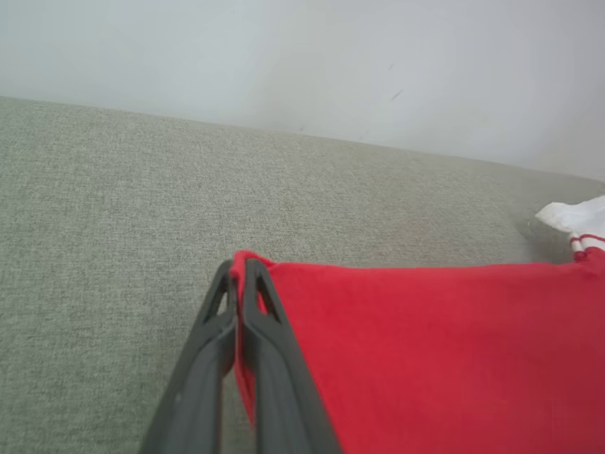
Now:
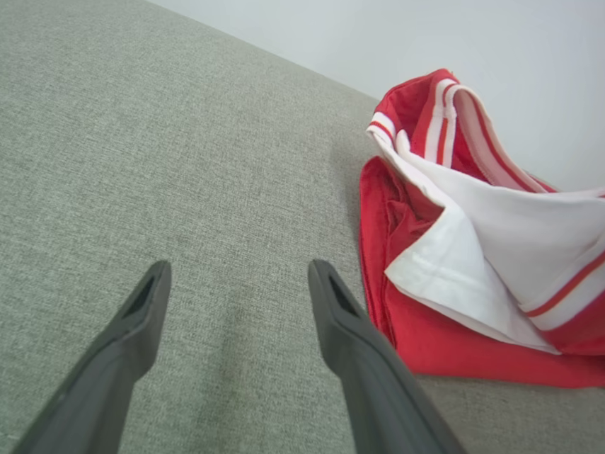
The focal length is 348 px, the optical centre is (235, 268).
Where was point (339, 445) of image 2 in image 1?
out of view
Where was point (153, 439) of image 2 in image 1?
out of view
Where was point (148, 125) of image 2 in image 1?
out of view
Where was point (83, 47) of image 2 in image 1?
out of view
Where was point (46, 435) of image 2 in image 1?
on the gripper
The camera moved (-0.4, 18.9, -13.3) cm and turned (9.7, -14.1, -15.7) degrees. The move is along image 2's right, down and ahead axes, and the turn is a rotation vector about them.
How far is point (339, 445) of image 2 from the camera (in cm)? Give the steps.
Same point in image 1: out of view, so can't triangulate
Depth by eye ≈ 13.2 cm
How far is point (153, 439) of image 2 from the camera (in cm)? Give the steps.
Same point in image 1: out of view, so can't triangulate
Depth by eye ≈ 11.3 cm
